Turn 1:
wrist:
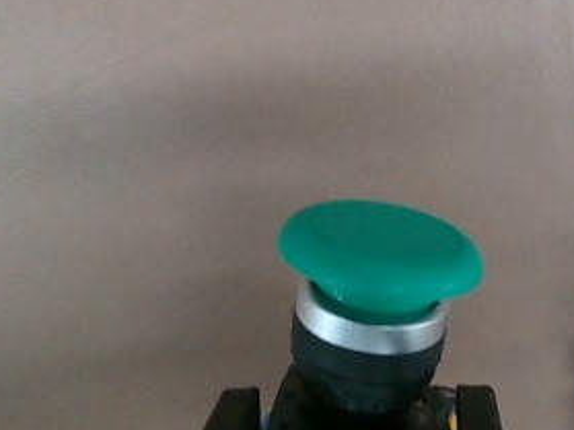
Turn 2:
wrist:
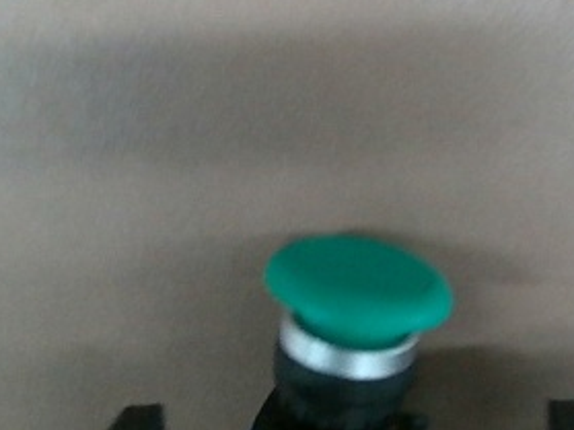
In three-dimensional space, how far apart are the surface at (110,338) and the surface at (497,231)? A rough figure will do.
Estimated: 10 centimeters.
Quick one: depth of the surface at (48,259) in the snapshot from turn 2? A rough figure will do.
The surface at (48,259) in the snapshot from turn 2 sits about 20 centimeters away.
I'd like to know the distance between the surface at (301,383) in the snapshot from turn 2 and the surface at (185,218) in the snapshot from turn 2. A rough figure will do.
Around 5 centimeters.
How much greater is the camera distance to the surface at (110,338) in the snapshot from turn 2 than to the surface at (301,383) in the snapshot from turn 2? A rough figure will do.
4 centimeters behind.
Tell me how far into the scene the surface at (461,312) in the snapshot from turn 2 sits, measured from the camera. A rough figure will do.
The surface at (461,312) in the snapshot from turn 2 sits about 18 centimeters away.
